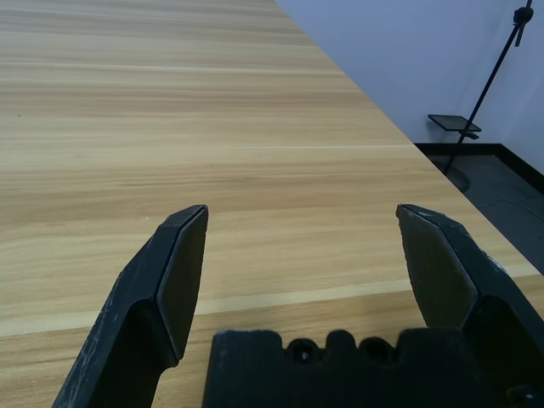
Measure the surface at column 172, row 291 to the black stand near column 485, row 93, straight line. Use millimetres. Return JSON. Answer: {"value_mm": 1734}
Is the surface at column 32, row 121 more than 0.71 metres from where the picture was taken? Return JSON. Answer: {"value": false}
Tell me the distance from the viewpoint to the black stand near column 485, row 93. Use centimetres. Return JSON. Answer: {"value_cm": 143}
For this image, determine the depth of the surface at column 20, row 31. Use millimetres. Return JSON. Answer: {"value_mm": 504}
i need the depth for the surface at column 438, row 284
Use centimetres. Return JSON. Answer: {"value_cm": 9}
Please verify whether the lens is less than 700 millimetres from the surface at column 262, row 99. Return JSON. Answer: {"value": true}
